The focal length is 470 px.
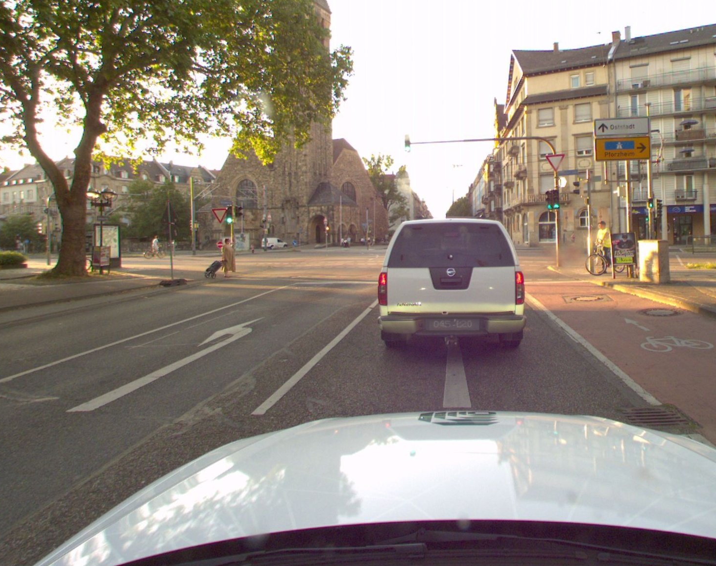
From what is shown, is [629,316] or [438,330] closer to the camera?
[438,330]

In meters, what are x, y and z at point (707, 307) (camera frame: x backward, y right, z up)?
(-6.97, 5.77, -0.45)

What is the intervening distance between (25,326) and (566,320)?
1092 cm

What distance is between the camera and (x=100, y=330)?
9967mm

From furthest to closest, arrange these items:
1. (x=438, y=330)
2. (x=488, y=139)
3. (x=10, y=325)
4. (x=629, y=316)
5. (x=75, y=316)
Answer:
1. (x=488, y=139)
2. (x=75, y=316)
3. (x=10, y=325)
4. (x=629, y=316)
5. (x=438, y=330)

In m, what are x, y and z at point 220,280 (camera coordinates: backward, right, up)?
(-20.72, -5.25, 0.19)

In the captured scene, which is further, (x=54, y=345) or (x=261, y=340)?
(x=54, y=345)

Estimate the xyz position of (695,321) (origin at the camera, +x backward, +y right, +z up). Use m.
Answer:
(-6.67, 5.28, -0.63)

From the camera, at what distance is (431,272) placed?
5.58 m

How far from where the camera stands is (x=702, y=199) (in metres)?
39.0

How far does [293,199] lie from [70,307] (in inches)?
2673

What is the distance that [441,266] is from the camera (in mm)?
5523

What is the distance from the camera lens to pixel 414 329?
5.59 m

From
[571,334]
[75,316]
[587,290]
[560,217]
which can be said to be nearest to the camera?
[571,334]

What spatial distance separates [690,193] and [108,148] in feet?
153

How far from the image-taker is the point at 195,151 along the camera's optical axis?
26.8m

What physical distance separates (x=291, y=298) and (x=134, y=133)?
57.5ft

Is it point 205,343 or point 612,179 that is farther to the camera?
point 612,179

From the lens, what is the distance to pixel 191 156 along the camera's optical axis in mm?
27448

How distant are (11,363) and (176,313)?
3.99 m

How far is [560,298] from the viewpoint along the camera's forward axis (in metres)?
10.1

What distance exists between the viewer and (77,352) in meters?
7.95

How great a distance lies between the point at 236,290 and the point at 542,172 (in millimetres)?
40670
